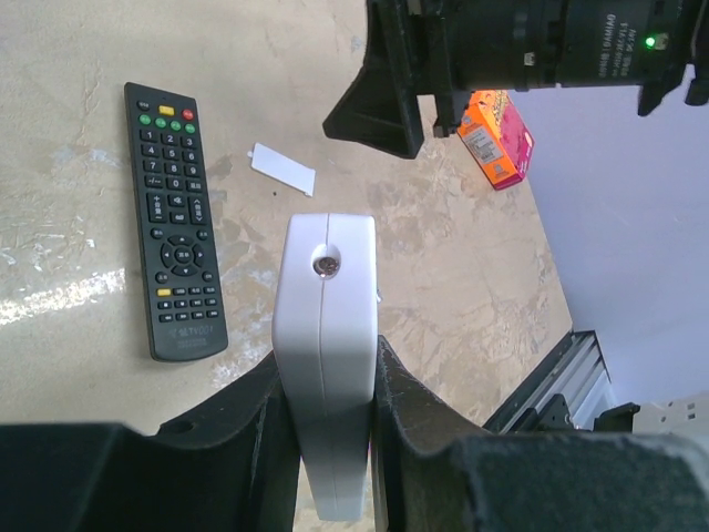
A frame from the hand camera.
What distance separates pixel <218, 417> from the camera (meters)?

About 0.077 meters.

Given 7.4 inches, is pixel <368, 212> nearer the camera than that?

No.

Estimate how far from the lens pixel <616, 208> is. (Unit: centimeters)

About 67.2 centimeters.

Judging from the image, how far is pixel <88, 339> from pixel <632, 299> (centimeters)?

About 74.7 centimeters.

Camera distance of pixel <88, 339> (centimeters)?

About 24.8 centimeters.

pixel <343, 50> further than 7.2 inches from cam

Yes.

